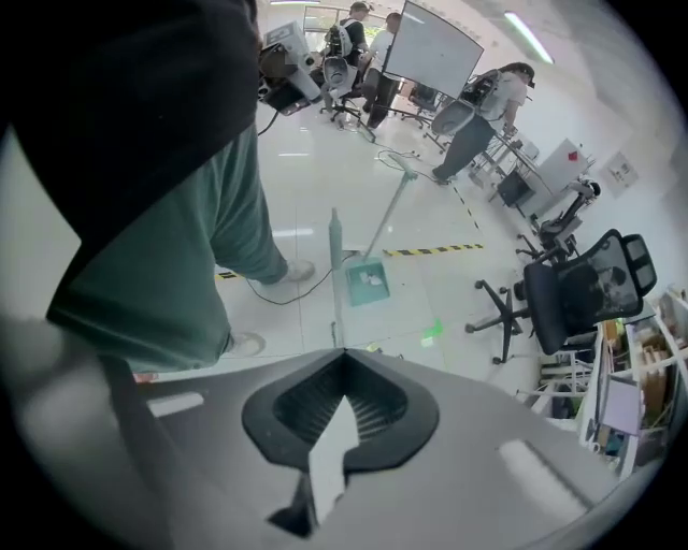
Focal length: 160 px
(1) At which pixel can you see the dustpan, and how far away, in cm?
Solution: (368, 283), 96.5 centimeters
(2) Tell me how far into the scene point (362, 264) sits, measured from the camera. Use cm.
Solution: 94.4
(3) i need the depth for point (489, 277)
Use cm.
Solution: 118.0
